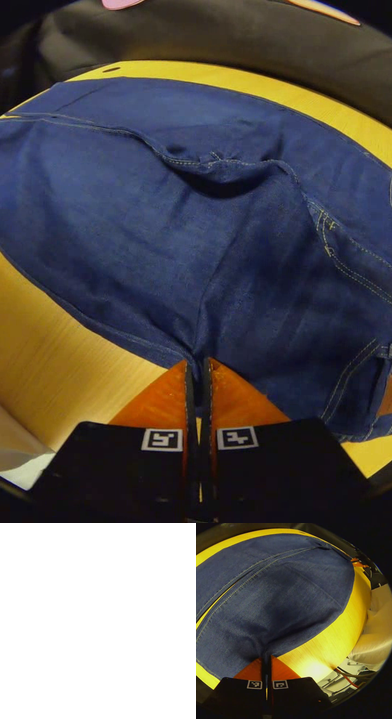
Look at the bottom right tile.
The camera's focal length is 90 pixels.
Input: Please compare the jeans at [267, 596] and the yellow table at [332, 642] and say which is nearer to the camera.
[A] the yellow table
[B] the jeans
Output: [B]
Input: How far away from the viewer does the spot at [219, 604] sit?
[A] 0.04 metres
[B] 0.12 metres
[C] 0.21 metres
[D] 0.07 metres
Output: [B]
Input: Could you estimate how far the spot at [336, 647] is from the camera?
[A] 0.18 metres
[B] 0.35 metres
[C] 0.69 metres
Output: [A]
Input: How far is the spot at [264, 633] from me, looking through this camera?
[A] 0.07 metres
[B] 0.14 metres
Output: [B]
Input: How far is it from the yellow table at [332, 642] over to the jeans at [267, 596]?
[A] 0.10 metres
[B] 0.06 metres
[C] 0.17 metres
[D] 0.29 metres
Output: [C]
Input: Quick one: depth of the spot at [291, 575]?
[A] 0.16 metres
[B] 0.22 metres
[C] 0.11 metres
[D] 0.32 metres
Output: [A]
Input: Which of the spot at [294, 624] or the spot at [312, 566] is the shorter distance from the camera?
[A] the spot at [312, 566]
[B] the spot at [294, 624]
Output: [B]
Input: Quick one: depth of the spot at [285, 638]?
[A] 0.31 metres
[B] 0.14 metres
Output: [B]
